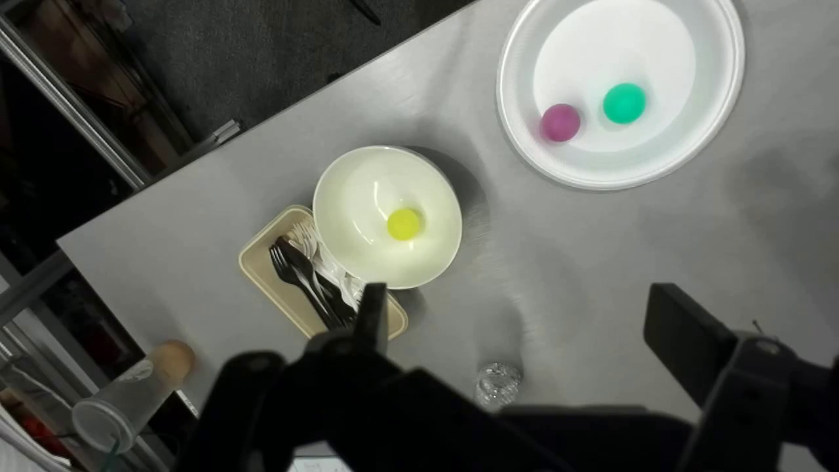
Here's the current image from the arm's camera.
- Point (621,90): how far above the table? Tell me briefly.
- It's 2.9 cm up.
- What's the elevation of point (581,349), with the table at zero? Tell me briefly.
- Its height is 0.0 cm.
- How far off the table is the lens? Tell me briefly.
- The camera is at 54.9 cm.
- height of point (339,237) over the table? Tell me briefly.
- Its height is 5.6 cm.
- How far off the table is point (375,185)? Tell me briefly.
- It's 2.0 cm up.
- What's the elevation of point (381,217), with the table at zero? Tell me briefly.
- Its height is 1.9 cm.
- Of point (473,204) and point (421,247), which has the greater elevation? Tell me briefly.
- It's point (421,247).
